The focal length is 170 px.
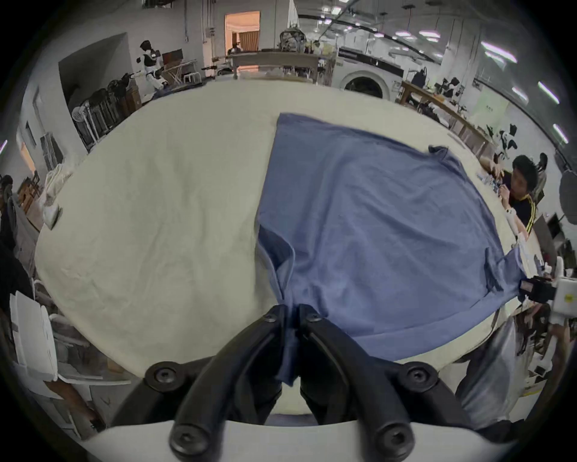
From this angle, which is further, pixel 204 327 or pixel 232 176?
pixel 232 176

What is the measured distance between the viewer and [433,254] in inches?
8.07

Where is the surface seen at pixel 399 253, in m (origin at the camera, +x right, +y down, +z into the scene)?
(0.153, 0.031, 0.203)

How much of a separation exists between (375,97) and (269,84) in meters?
1.07

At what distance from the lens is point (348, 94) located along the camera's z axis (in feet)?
2.09

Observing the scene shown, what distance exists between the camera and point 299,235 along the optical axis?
0.20 meters

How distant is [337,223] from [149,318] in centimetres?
25.9

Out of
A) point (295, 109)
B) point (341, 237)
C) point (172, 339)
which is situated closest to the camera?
point (172, 339)

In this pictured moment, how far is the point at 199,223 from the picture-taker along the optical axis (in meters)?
0.20

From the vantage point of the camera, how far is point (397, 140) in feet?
1.28

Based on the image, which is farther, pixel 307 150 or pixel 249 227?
pixel 307 150

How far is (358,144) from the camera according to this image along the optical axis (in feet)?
1.09

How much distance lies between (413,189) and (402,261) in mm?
180

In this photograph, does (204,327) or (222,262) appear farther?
(222,262)

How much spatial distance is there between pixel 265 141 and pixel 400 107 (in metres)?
0.99

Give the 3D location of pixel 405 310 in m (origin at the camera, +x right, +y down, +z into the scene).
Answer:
(0.136, 0.093, 0.156)

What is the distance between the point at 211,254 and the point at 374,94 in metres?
1.71

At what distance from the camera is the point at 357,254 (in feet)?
0.65

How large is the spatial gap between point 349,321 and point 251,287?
10.4 cm

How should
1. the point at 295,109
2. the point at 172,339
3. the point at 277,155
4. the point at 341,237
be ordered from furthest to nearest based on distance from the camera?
the point at 295,109
the point at 277,155
the point at 341,237
the point at 172,339

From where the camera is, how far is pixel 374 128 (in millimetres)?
404

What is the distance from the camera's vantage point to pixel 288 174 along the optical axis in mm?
256

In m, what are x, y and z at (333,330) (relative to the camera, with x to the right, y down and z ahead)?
(0.023, 0.051, 0.077)
